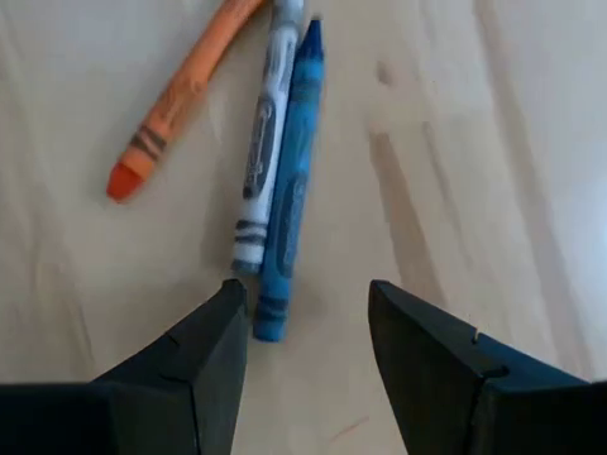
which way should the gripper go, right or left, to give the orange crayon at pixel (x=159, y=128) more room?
right

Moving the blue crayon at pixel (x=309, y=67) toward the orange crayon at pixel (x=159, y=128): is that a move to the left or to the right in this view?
left

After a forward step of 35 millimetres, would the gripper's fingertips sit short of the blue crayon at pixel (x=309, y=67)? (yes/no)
no

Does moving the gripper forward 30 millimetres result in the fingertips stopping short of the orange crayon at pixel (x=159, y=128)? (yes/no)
no

